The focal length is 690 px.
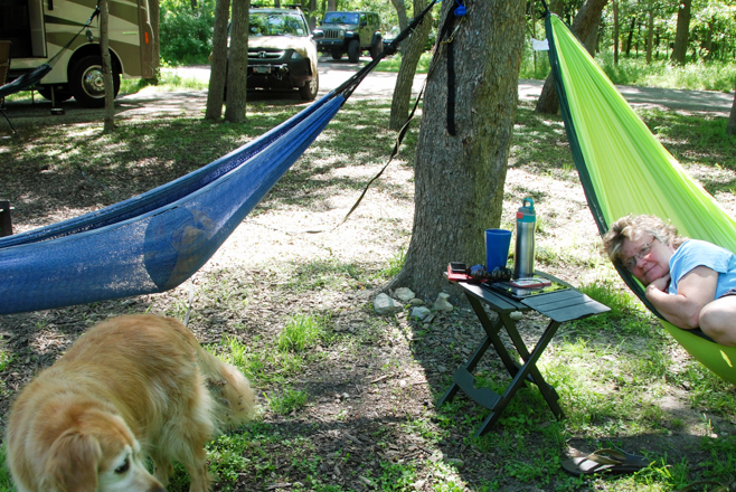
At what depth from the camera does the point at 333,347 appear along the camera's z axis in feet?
11.5

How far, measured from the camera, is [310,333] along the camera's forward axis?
11.7ft

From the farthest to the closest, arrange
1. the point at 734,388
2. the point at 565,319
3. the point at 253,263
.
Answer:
the point at 253,263 > the point at 734,388 > the point at 565,319

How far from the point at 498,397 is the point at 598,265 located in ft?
6.86

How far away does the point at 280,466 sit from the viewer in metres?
2.57

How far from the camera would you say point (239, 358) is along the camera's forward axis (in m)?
3.33

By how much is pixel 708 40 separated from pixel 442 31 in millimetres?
24343

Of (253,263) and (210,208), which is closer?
(210,208)

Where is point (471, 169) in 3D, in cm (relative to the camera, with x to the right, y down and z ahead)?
(53, -39, 356)

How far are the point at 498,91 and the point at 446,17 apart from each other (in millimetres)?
444

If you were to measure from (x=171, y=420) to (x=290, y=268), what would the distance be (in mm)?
2230

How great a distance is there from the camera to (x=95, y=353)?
86.3 inches

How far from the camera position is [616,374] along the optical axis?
3.24 m

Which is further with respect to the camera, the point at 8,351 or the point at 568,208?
the point at 568,208

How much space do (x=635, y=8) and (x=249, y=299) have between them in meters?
19.5

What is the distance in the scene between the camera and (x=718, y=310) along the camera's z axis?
97.1 inches

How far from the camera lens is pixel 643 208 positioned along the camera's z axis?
132 inches

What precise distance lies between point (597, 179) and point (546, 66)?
13927mm

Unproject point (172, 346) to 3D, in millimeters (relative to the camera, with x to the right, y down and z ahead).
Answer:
(-674, 347, 2371)

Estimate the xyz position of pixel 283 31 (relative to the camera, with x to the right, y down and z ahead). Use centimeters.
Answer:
(-153, -388, 1274)

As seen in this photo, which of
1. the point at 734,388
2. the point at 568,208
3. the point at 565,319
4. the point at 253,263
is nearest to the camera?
the point at 565,319

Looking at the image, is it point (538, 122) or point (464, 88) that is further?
point (538, 122)

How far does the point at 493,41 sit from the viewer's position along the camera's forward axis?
3.42 metres
